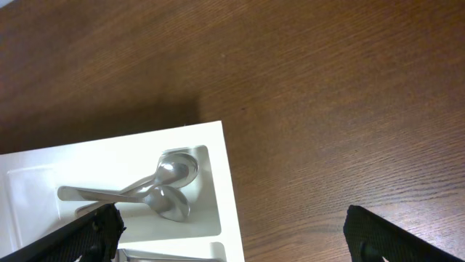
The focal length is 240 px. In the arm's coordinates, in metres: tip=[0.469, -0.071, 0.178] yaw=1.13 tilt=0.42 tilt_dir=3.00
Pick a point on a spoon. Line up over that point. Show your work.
Spoon: pixel (165, 199)
Spot straight below the gripper: (251, 156)
Offset right in the picture ≈ -0.100 m
Offset up in the picture ≈ -0.051 m
Picture right, in the arm's axes = (cos(yaw), sin(yaw)) = (cos(1.13), sin(1.13)) = (0.427, 0.904)
Picture up, in the arm's axes = (-sin(yaw), cos(yaw)) = (-0.904, 0.427)
Move = offset right * picture right + offset up * picture up = -0.100 * (0.427, 0.904) + (-0.051) * (-0.904, 0.427) = (0.003, -0.112) m
New position = tip + move = (0.469, -0.071) + (0.003, -0.112) = (0.472, -0.183) m
Distance to move = sqrt(0.003^2 + (-0.112)^2) = 0.112 m
Lined up to begin with (within 0.02 m)? 0.112 >= 0.02, so no
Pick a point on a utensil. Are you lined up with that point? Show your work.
Utensil: pixel (176, 172)
Spot straight below the gripper: (251, 156)
Offset right in the picture ≈ -0.085 m
Offset up in the picture ≈ -0.018 m
Picture right, in the arm's axes = (cos(yaw), sin(yaw)) = (cos(1.13), sin(1.13)) = (0.427, 0.904)
Picture up, in the arm's axes = (-sin(yaw), cos(yaw)) = (-0.904, 0.427)
Move = offset right * picture right + offset up * picture up = -0.085 * (0.427, 0.904) + (-0.018) * (-0.904, 0.427) = (-0.020, -0.085) m
New position = tip + move = (0.469, -0.071) + (-0.020, -0.085) = (0.449, -0.156) m
Distance to move = sqrt((-0.020)^2 + (-0.085)^2) = 0.087 m
Lined up (within 0.02 m)? 0.087 >= 0.02, so no
